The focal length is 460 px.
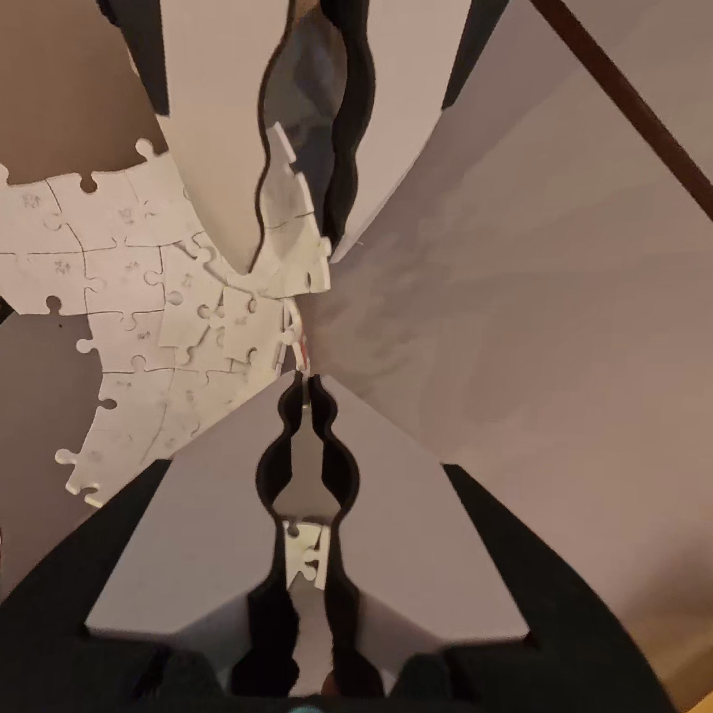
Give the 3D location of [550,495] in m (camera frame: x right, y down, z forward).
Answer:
(0.073, 0.056, 0.179)

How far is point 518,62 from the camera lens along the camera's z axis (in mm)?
189

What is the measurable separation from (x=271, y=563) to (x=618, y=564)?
162mm

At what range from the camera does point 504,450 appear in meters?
0.181

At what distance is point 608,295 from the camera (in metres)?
0.183

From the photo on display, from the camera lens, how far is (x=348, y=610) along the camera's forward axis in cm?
6.6

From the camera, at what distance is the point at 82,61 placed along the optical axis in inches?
8.81

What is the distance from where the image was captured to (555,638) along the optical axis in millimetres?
62

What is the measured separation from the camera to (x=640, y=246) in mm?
183

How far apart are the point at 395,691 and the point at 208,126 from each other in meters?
0.122

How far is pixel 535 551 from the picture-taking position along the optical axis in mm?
76

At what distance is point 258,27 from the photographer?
107mm

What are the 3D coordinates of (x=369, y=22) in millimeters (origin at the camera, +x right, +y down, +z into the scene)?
(1, -73, 118)

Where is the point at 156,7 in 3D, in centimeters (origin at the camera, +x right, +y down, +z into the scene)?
(-4.1, -6.7, 9.8)
